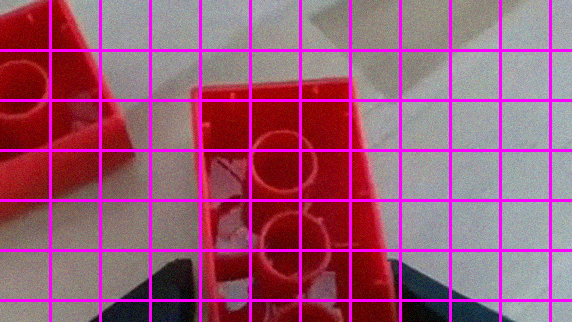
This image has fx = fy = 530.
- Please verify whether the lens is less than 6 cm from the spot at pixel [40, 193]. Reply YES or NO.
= NO
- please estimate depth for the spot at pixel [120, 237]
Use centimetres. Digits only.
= 11.1
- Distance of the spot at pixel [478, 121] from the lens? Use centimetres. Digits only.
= 13.4
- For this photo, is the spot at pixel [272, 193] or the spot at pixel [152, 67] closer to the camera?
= spot at pixel [272, 193]
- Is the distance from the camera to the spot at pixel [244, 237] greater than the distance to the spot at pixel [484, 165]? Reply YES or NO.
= NO
